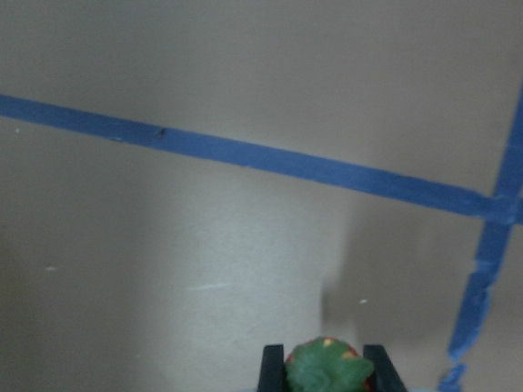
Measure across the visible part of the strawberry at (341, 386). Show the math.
Real size ≈ 2.6 cm
Endpoints: (288, 386), (370, 386)
Size in the image = 370 − 288 = 82 px
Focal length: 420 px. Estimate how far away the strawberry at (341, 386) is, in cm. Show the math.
Depth = focal length × real size ÷ size in the image = 420 × 2.6 ÷ 82 = 13.3 cm
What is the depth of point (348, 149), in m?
0.155
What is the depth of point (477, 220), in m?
0.147
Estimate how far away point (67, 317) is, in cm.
19.7
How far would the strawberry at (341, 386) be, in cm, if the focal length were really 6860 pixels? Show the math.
Depth = focal length × real size ÷ size in the image = 6860 × 2.6 ÷ 82 = 217.5 cm
